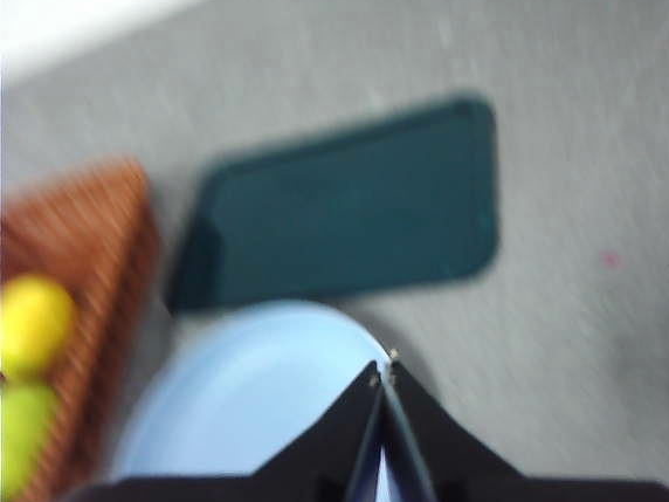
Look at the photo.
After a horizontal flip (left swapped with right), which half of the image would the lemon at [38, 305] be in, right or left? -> right
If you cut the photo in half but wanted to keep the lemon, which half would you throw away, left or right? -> right
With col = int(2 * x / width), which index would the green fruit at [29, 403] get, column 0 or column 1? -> column 0
